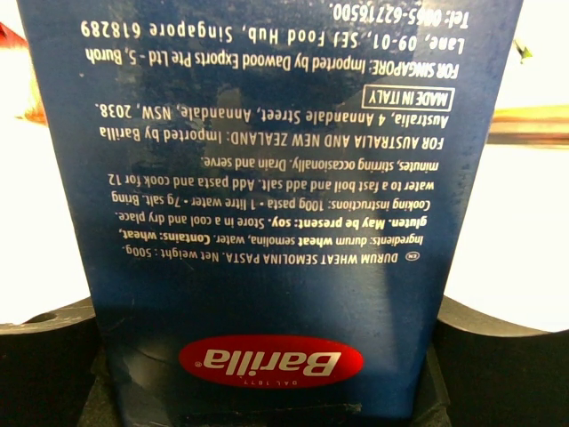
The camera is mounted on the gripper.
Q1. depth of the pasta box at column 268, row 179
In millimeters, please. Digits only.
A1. 29

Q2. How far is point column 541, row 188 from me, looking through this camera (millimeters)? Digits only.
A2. 479

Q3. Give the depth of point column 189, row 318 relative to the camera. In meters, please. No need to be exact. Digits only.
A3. 0.03

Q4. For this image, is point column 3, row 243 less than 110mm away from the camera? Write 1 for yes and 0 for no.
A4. 0

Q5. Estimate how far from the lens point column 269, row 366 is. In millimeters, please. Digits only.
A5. 35

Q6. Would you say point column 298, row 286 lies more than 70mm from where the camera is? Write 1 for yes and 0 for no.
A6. 0

